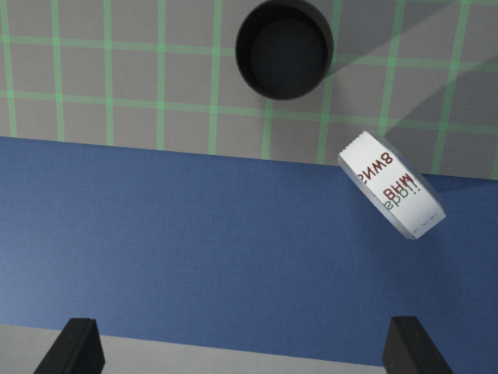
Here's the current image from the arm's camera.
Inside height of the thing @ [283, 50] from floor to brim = 1.8 in
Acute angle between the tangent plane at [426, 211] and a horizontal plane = 25 degrees
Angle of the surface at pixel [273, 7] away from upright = 4 degrees
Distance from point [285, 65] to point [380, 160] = 4.6 in
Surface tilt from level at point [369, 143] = 62 degrees
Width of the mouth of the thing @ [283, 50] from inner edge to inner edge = 2.6 in
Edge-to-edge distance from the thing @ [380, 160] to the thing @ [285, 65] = 1.9 in
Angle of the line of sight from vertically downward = 15 degrees
